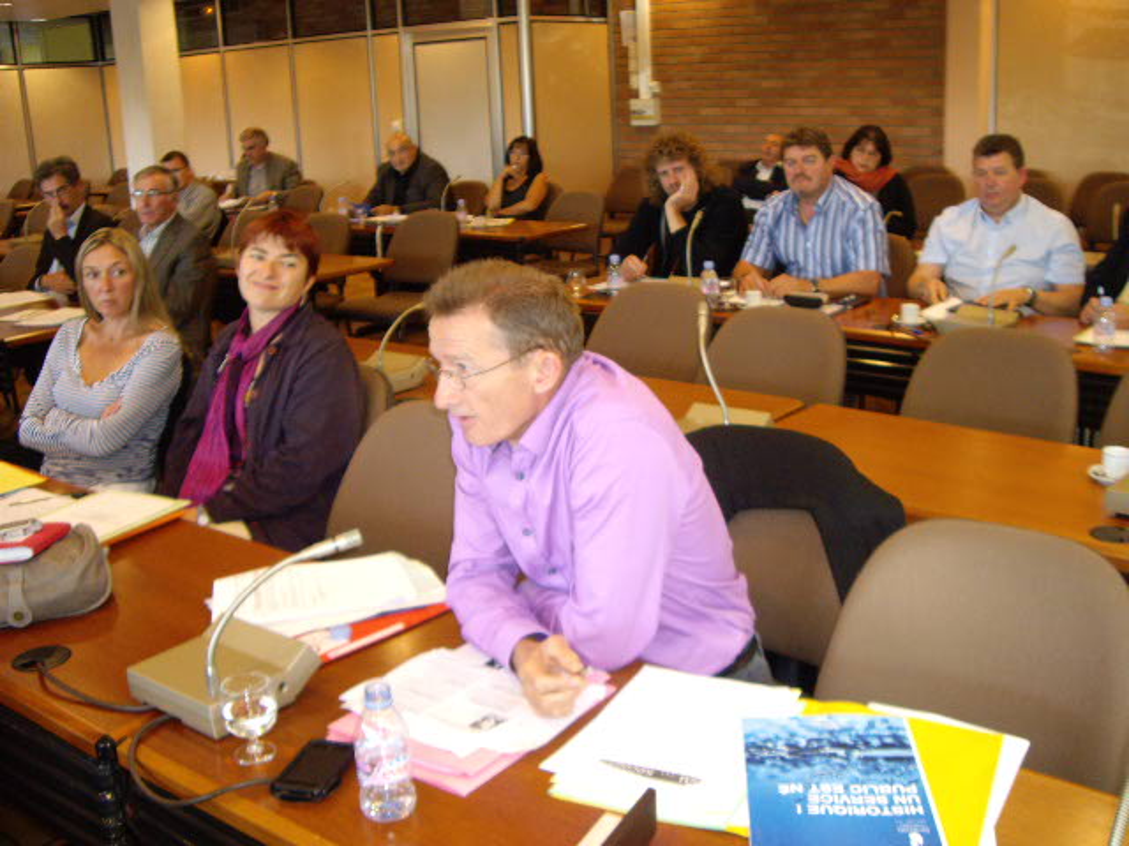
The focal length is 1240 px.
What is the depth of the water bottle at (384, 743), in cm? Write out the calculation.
Endpoints: (375, 679), (390, 823)
True size: about 15.7 cm
Size in pixels = sqrt((390 - 375)^2 + (823 - 679)^2) = 145 px
Depth = focal length * true size / size in pixels = 1240 * 15.7 / 145 = 134.3 cm
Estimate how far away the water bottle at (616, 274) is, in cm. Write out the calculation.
Endpoints: (612, 253), (615, 294)
True size: about 16.3 cm
Size in pixels = sqrt((615 - 612)^2 + (294 - 253)^2) = 41 px
Depth = focal length * true size / size in pixels = 1240 * 16.3 / 41 = 493.0 cm
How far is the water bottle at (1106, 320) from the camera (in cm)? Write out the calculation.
Endpoints: (1104, 292), (1104, 349)
True size: about 17.2 cm
Size in pixels = 349 - 292 = 57 px
Depth = focal length * true size / size in pixels = 1240 * 17.2 / 57 = 374.2 cm
